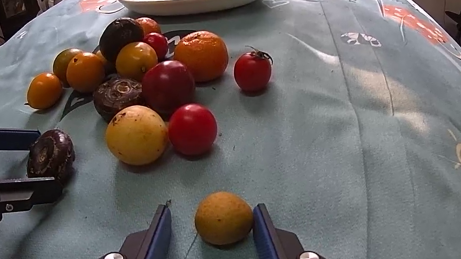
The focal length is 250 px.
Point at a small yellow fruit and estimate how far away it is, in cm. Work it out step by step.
Pixel: (222, 217)
Edge pixels: (194, 218), (252, 218)
Span in pixels = 252 - 194 = 58 px
True span ≈ 2.6 cm
Depth = focal length * true span / span in pixels = 250 * 2.6 / 58 = 11.2 cm
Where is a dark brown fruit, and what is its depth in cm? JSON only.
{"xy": [51, 158], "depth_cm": 14.0}
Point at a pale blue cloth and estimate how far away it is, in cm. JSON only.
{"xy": [378, 147], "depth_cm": 13.8}
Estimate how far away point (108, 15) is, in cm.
36.7
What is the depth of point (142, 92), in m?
0.18
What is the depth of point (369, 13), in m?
0.29
